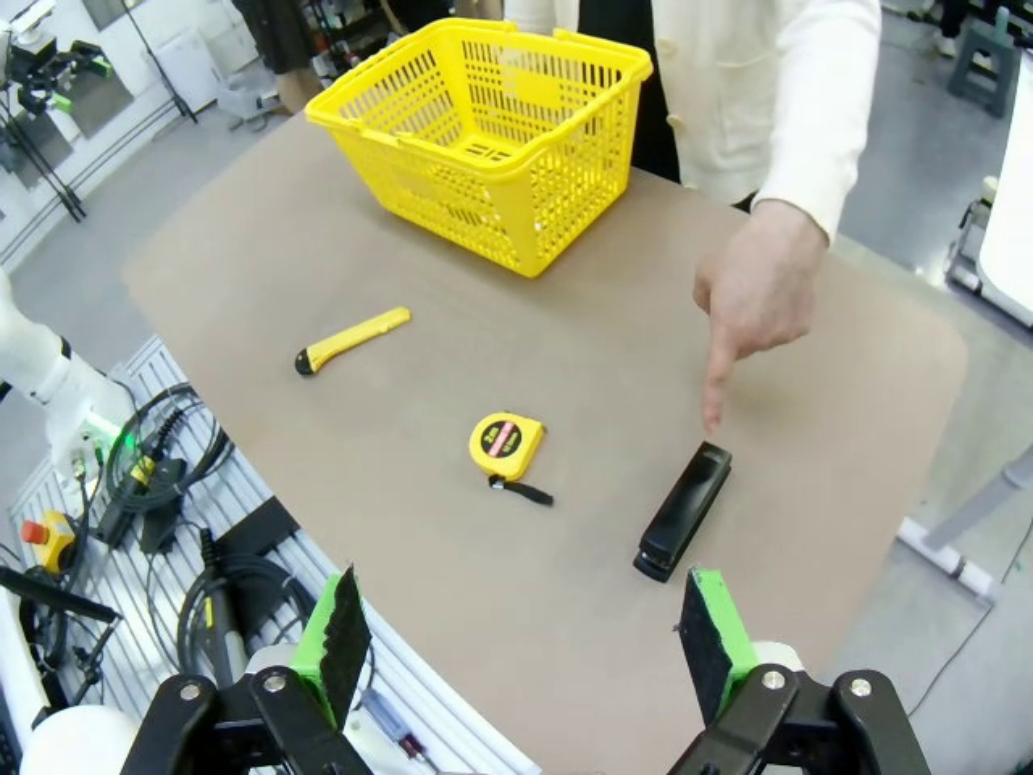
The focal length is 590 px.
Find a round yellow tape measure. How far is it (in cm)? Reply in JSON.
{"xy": [504, 448], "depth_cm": 52.6}
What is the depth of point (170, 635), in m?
0.664
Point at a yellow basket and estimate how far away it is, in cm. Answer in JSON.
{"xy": [486, 133], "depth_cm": 79.5}
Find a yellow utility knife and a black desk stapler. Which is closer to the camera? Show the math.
Yellow utility knife: pixel (351, 339), depth ≈ 64.7 cm
Black desk stapler: pixel (686, 511), depth ≈ 44.2 cm
Compare the depths: 44.2 < 64.7
Closer to the camera: black desk stapler
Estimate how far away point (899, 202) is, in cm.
178.4
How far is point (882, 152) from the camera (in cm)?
193.2
